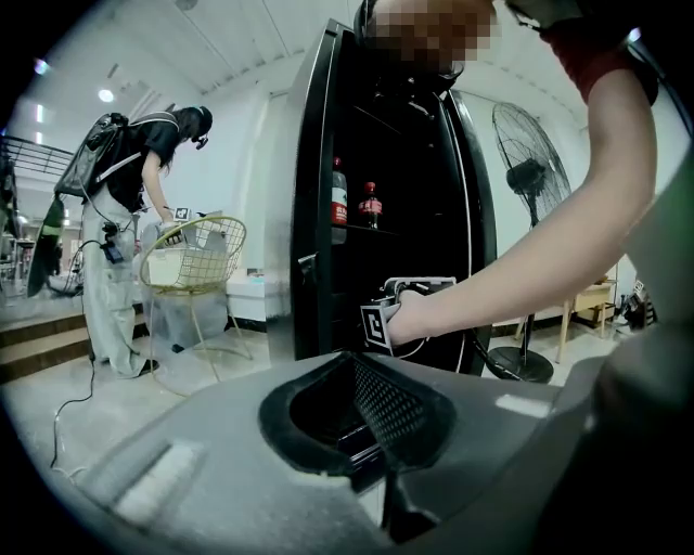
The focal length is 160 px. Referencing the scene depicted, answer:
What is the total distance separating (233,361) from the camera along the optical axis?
78.9cm

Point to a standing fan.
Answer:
[530,183]

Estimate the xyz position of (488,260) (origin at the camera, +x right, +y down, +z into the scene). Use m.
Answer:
(0.287, -0.023, 0.274)

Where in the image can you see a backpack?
[93,154]

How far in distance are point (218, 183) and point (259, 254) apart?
778 mm

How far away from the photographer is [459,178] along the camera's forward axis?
294 mm

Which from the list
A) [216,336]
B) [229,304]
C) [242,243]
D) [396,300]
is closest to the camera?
[396,300]

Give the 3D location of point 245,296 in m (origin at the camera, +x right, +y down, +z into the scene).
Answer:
(-0.793, 0.191, 1.135)

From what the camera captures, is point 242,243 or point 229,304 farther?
point 229,304

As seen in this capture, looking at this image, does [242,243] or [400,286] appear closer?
[400,286]

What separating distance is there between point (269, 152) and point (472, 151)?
5.460 ft

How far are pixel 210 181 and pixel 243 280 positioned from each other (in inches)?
39.75

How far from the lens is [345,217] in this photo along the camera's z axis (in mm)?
372

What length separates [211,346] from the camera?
874 millimetres

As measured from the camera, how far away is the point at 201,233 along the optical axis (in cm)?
86.0

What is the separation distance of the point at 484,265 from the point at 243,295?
140.3 cm

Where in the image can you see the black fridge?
(316,195)

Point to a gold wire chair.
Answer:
(200,260)

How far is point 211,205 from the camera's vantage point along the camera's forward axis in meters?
1.143

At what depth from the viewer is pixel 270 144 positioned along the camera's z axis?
49.23 inches

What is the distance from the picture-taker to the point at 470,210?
28.8 centimetres
